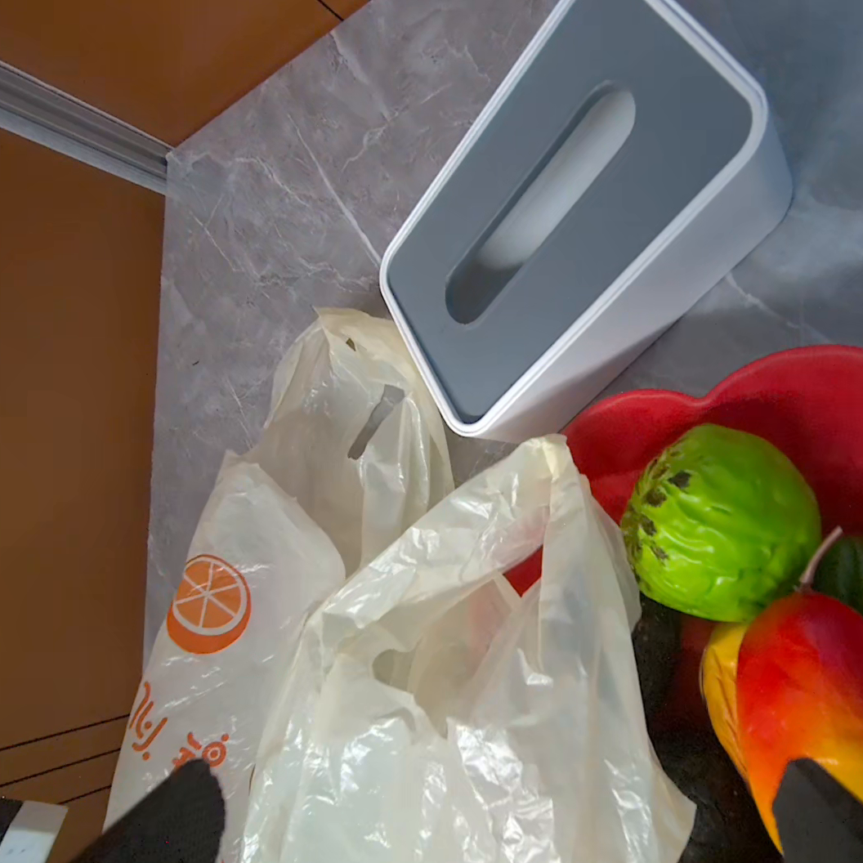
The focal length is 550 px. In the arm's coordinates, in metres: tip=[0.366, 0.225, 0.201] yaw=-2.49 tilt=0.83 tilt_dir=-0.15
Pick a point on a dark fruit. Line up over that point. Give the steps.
Dark fruit: pixel (698, 763)
Spot straight below the gripper: (730, 642)
Error right in the picture ≈ -0.012 m
Error up in the picture ≈ -0.044 m
Picture right, in the arm's axes = (cos(yaw), sin(yaw)) = (cos(-2.49), sin(-2.49)) = (-0.795, -0.606)
Picture up, in the arm's axes = (-sin(yaw), cos(yaw)) = (0.606, -0.795)
Move = error right × picture right + error up × picture up = -0.012 × (-0.795, -0.606) + (-0.044) × (0.606, -0.795) = (-0.017, 0.042) m
Goal = tip + move = (0.366, 0.225) + (-0.017, 0.042) = (0.349, 0.267) m
Length of the move = √((-0.017)² + 0.042²) = 0.045 m
Already lined up (within 0.02 m)? 0.045 ≥ 0.02, so no
